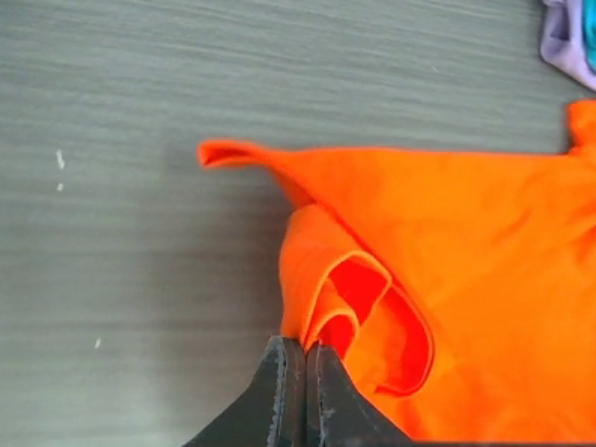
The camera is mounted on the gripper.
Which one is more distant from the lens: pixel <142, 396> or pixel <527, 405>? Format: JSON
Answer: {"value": "pixel <527, 405>"}
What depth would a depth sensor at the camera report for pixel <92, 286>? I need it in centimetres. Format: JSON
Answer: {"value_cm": 37.7}
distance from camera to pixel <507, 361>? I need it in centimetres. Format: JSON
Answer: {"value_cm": 45.0}
